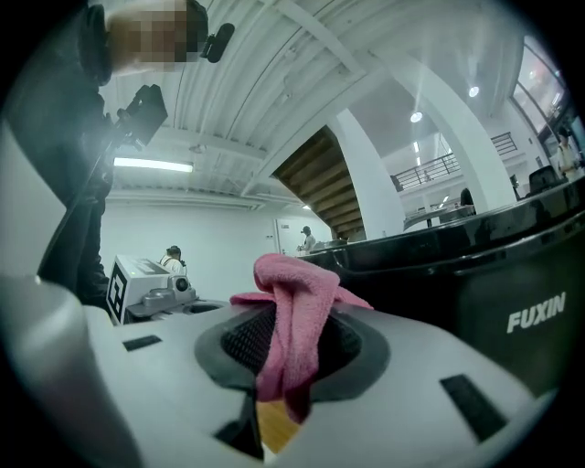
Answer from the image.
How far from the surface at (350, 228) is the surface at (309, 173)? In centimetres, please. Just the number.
159
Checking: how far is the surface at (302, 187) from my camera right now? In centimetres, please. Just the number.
273
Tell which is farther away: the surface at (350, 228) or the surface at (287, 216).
surface at (287, 216)
